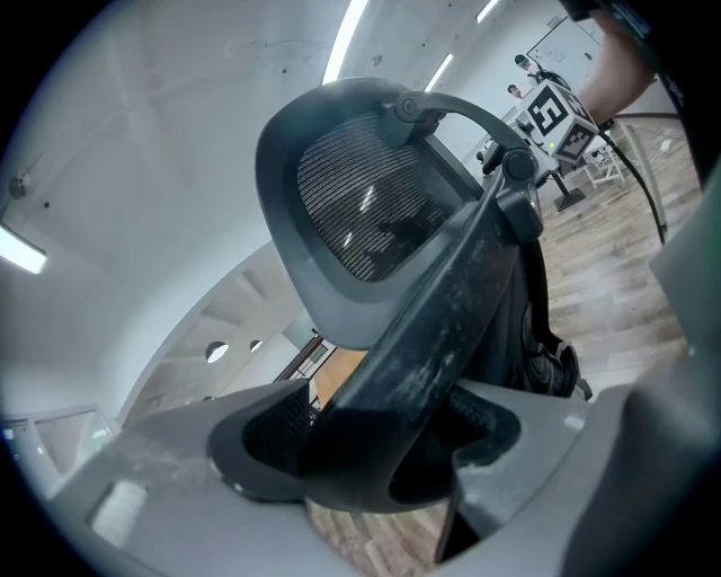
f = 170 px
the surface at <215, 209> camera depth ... 1.56 m
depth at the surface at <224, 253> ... 1.53 m
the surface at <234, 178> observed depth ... 1.57 m
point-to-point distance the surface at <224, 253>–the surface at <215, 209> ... 0.65 m
